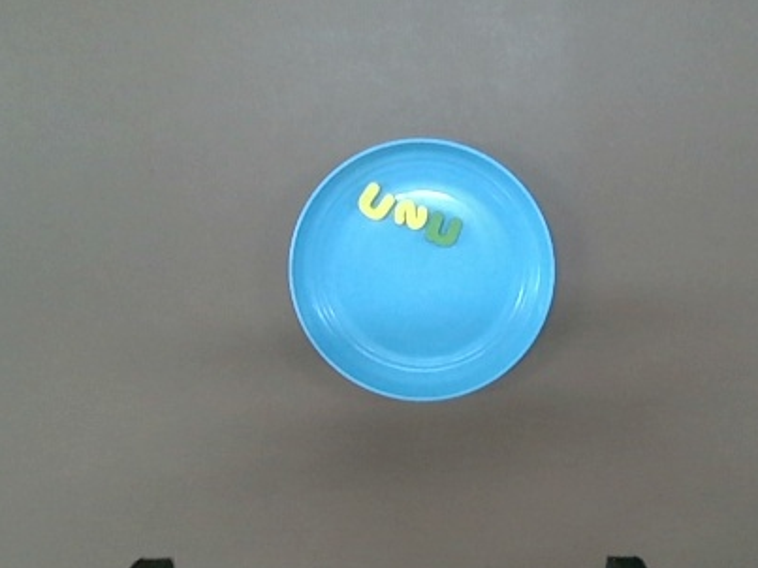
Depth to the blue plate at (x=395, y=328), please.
22.3 inches
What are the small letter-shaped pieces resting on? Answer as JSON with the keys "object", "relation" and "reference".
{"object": "letter-shaped pieces", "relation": "on", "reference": "blue plate"}
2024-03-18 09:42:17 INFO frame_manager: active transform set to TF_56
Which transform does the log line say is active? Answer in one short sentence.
The active transform is TF_56.
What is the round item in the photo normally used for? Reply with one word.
Eating
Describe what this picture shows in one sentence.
A round blue plate sits on a plain grayish-brown surface, with two yellow letter-shaped pieces and one green one lying on it.
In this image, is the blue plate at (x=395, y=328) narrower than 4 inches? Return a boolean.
False
